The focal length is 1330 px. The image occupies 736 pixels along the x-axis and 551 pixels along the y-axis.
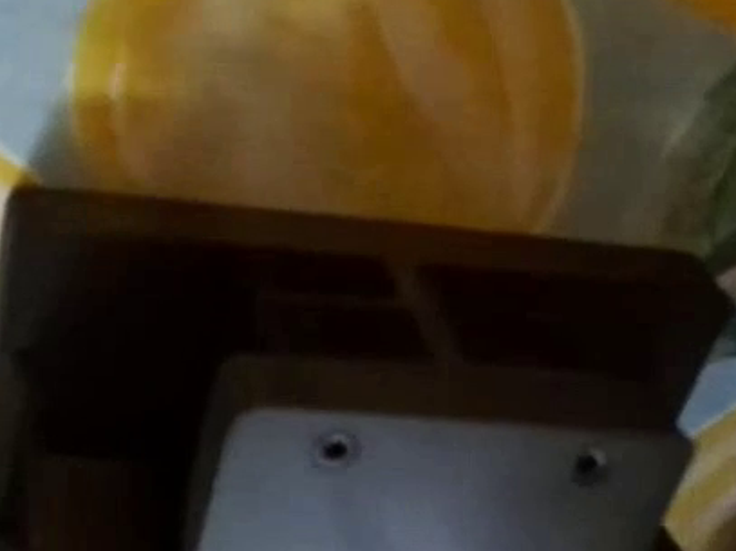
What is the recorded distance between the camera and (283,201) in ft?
0.591

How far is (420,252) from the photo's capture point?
179 millimetres

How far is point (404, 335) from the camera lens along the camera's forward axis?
16.5 centimetres

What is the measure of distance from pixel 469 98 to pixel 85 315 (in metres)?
0.057

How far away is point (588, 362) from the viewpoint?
7.54 inches

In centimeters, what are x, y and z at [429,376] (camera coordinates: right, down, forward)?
(0.7, 1.2, 15.6)

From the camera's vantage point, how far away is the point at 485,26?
16.9 cm

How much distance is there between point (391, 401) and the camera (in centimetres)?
15.1

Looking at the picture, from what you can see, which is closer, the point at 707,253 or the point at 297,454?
the point at 297,454

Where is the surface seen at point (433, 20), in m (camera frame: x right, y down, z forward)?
(0.008, -0.032, 0.166)

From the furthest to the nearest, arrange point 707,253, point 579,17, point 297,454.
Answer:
point 707,253, point 579,17, point 297,454

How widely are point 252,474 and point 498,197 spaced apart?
0.060 metres

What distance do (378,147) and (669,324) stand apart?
1.92 inches

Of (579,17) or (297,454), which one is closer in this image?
(297,454)

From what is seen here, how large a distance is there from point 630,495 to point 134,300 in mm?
64

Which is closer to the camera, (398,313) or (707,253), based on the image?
(398,313)

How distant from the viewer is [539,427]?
154mm

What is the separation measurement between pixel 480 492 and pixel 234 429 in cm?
3.0

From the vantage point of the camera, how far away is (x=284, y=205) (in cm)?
18.1

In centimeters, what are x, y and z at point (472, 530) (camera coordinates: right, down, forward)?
(1.2, 3.0, 15.9)

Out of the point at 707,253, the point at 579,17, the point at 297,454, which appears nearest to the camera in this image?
the point at 297,454

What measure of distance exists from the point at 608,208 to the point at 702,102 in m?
0.020

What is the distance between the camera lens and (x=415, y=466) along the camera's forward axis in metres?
0.152
